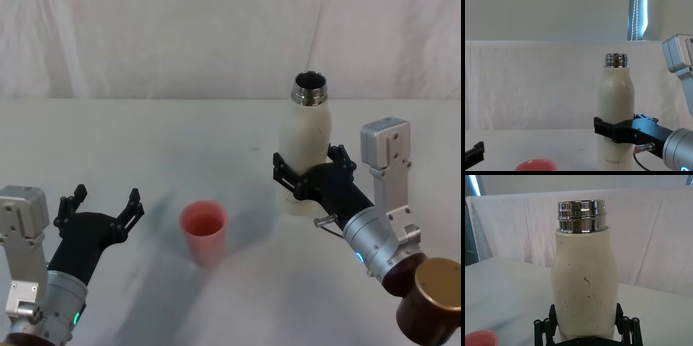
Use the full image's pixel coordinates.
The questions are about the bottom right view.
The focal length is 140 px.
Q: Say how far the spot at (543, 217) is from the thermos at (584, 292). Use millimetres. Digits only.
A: 547
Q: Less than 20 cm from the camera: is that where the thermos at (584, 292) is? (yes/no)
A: yes
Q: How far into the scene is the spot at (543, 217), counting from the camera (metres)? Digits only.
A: 0.597
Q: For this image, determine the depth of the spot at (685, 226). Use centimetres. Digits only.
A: 40.2
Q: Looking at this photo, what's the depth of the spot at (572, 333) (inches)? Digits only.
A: 5.6
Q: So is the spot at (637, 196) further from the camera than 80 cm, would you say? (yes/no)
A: no
